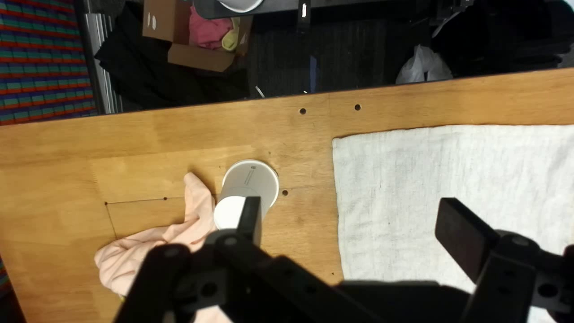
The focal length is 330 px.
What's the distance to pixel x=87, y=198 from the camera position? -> 22.1 inches
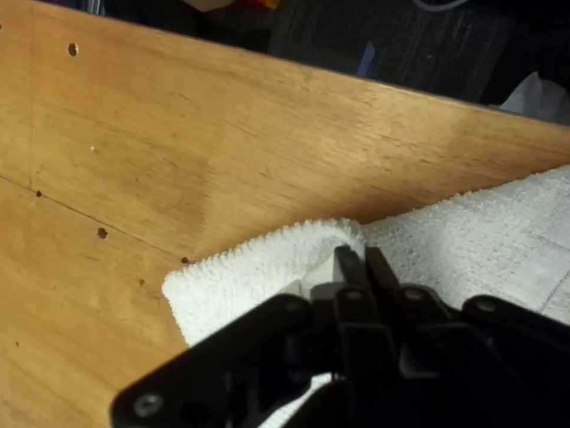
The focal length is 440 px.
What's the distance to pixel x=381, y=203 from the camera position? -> 9.2 inches
